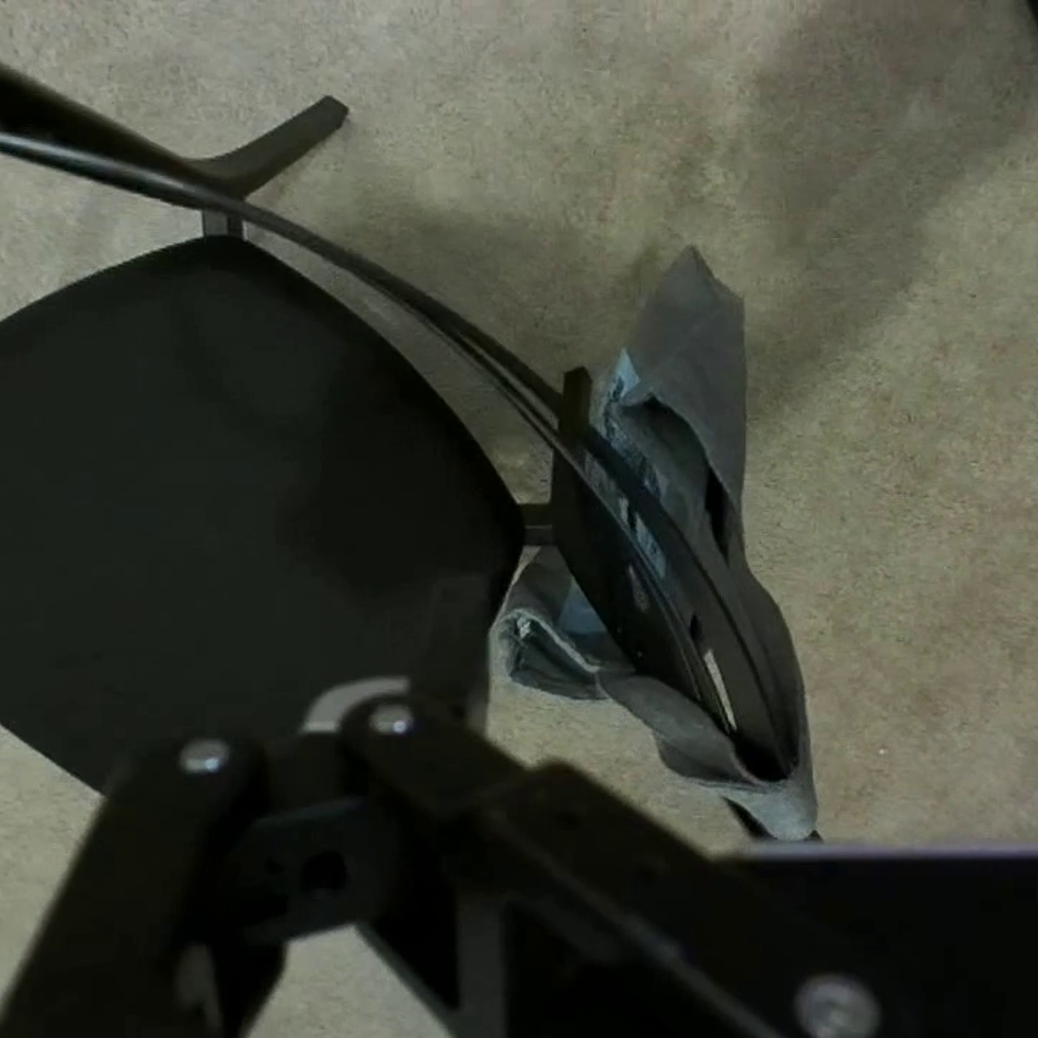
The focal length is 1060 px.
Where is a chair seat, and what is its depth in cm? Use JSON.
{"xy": [162, 524], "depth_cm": 77.2}
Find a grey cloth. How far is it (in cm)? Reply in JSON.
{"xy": [668, 420], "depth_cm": 66.1}
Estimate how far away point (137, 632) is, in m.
0.801
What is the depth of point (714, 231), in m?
1.218
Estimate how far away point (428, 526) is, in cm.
80.5
